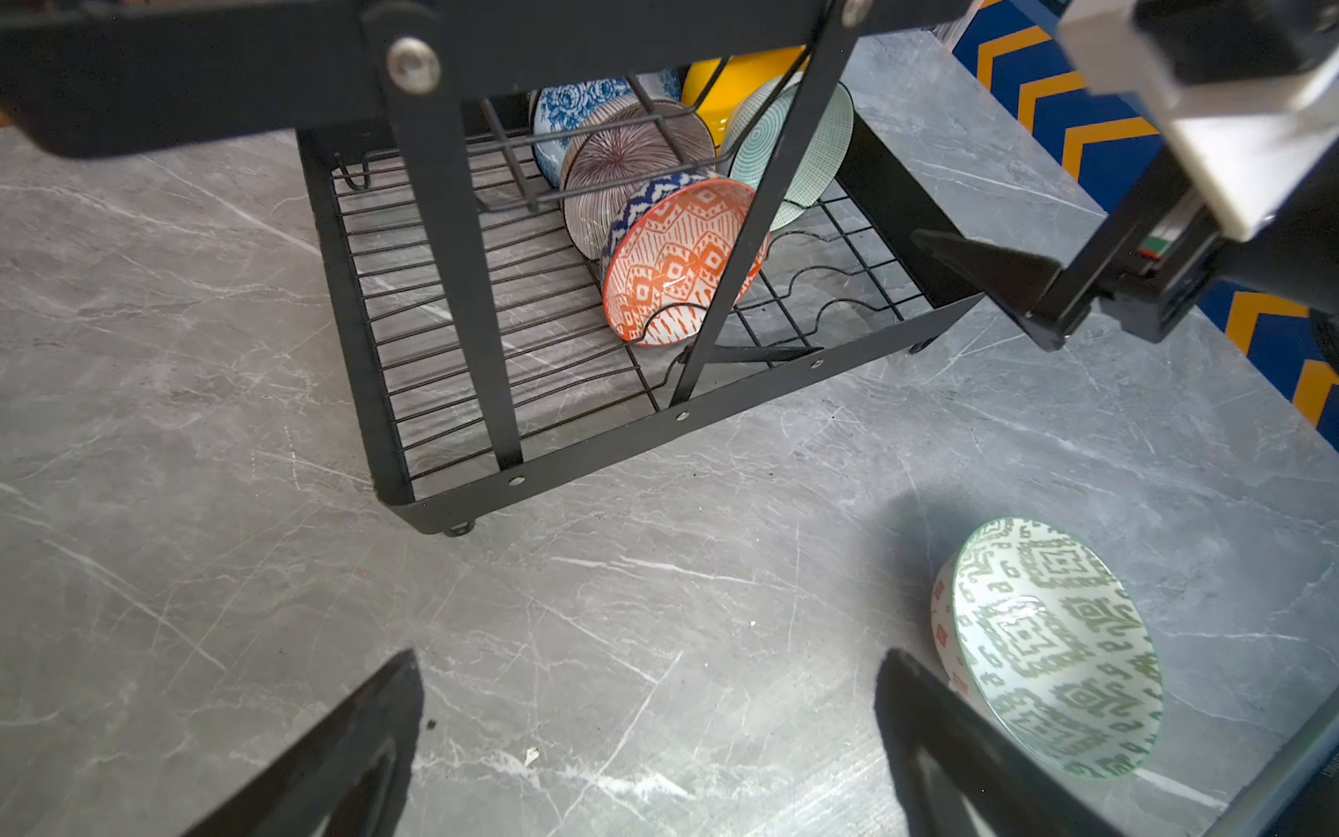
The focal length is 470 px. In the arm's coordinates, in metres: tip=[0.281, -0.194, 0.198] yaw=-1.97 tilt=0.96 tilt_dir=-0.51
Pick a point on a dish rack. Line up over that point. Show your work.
Dish rack: at (504, 396)
Spot straight below the gripper: (593, 677)
Error right in the picture ≈ -0.045 m
Error up in the picture ≈ 0.087 m
Picture right, in the arm's axes = (cos(yaw), sin(yaw)) = (cos(-1.97), sin(-1.97)) = (-0.389, -0.921)
Picture up, in the arm's axes = (-sin(yaw), cos(yaw)) = (0.921, -0.389)
Move = error right × picture right + error up × picture up = -0.045 × (-0.389, -0.921) + 0.087 × (0.921, -0.389) = (0.098, 0.008) m
New position = tip + move = (0.281, -0.194) + (0.098, 0.008) = (0.379, -0.186) m
Distance to move = √(0.098² + 0.008²) = 0.098 m
Already lined up (within 0.02 m)? 0.098 ≥ 0.02, so no
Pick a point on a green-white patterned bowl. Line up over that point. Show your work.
Green-white patterned bowl: at (1043, 646)
Spot straight below the gripper: (593, 677)
Error right in the picture ≈ 0.274 m
Error up in the picture ≈ 0.014 m
Picture right, in the arm's axes = (cos(yaw), sin(yaw)) = (cos(-1.97), sin(-1.97)) = (-0.389, -0.921)
Picture up, in the arm's axes = (-sin(yaw), cos(yaw)) = (0.921, -0.389)
Move = error right × picture right + error up × picture up = 0.274 × (-0.389, -0.921) + 0.014 × (0.921, -0.389) = (-0.094, -0.258) m
New position = tip + move = (0.281, -0.194) + (-0.094, -0.258) = (0.187, -0.452) m
Distance to move = √((-0.094)² + (-0.258)²) = 0.275 m
Already lined up (within 0.02 m)? 0.275 ≥ 0.02, so no
